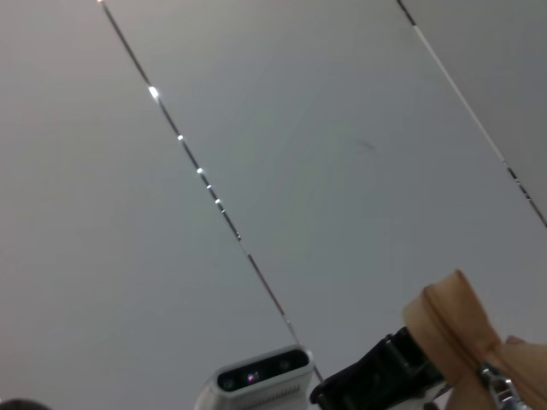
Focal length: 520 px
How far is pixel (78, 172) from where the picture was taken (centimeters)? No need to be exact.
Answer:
~76 cm
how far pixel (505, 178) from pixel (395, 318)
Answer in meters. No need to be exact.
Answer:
~0.27 m
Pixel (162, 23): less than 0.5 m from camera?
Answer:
nope
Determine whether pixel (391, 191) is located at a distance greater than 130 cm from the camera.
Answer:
nope
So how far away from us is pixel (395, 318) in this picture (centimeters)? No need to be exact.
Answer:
~76 cm
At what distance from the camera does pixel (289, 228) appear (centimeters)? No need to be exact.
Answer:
~77 cm
